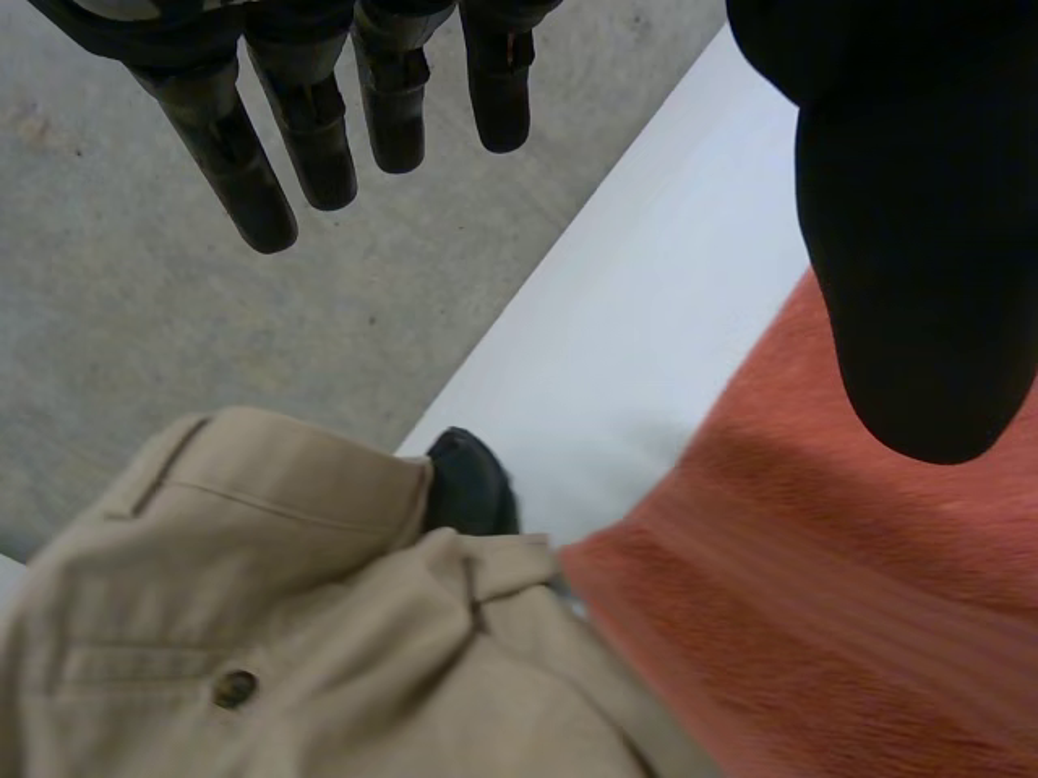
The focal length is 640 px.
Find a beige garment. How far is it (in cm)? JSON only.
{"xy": [247, 615], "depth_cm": 25.4}
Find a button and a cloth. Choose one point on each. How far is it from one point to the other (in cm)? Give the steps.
Button: pixel (239, 684), depth ≈ 24.5 cm
Cloth: pixel (823, 595), depth ≈ 19.3 cm
Gap across the image ≈ 20.7 cm
Depth gap = 24.5 - 19.3 = 5.2 cm
Total distance = √(gap across the image² + depth gap²) = √(20.7² + 5.2²) = 21.3 cm
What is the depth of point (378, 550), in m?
0.295
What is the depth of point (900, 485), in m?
0.196
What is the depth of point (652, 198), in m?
0.522
